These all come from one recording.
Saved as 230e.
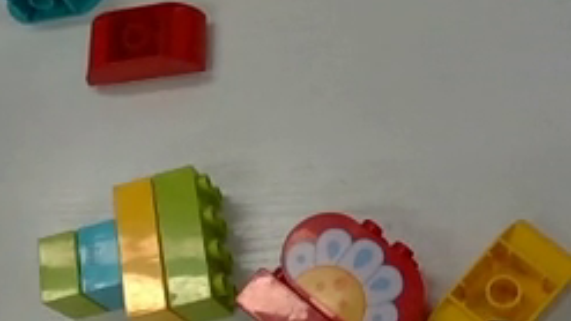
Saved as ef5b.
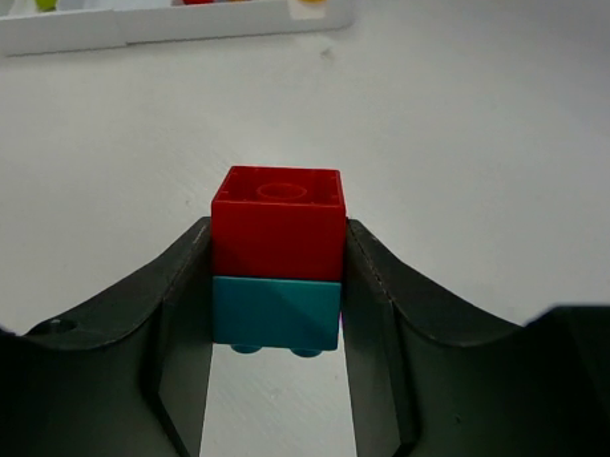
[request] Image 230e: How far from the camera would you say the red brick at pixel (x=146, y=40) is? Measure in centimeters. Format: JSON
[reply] {"result_cm": 44.9}
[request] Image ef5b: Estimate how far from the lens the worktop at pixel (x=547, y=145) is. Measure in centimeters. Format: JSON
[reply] {"result_cm": 37.7}
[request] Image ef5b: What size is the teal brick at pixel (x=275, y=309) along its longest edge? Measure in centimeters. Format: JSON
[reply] {"result_cm": 3.1}
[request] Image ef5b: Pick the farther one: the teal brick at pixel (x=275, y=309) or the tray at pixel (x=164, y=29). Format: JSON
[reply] {"result": "tray"}
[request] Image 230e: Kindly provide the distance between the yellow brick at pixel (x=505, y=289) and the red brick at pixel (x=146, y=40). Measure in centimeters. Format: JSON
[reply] {"result_cm": 20.7}
